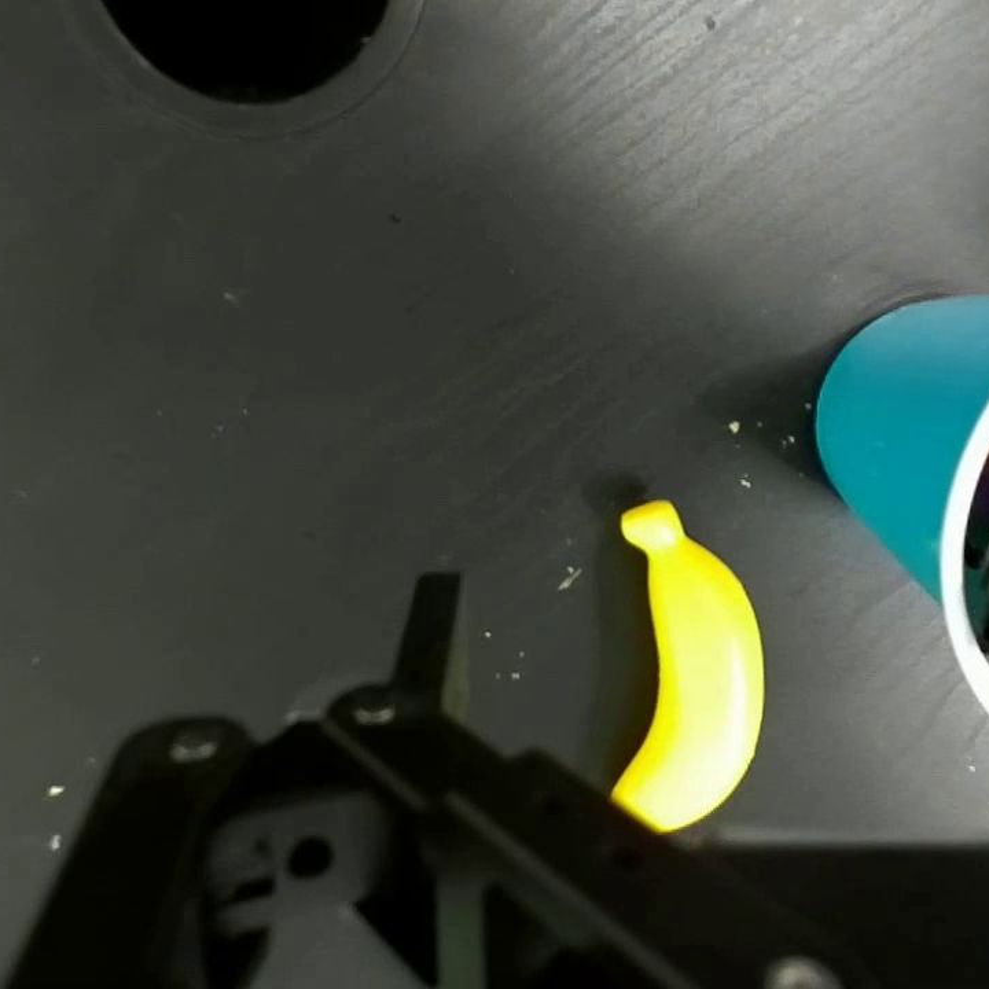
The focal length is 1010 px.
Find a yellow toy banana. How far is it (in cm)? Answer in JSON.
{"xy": [697, 750], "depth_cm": 28.4}
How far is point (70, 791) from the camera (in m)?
0.297
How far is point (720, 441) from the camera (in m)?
0.283
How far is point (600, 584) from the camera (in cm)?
29.2
